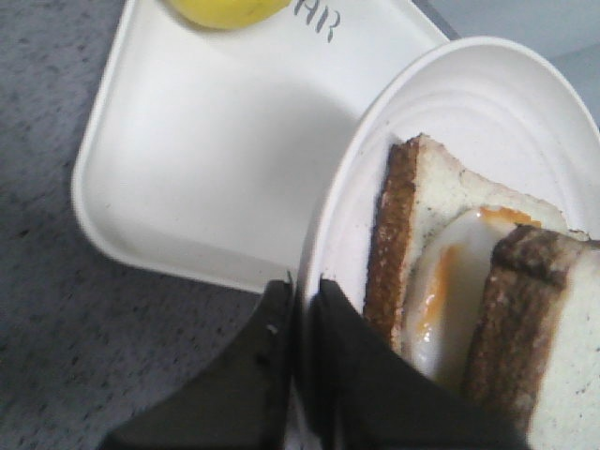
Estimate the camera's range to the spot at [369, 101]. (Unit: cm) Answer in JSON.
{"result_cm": 36.0}

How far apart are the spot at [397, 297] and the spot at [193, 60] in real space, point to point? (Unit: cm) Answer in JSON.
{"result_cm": 17.2}

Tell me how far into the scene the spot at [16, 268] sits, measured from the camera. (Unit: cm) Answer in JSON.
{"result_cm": 17.5}

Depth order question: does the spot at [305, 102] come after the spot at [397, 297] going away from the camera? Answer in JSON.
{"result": true}

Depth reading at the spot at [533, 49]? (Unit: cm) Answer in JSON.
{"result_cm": 51.7}

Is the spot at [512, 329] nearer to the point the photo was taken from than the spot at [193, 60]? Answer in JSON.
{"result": true}

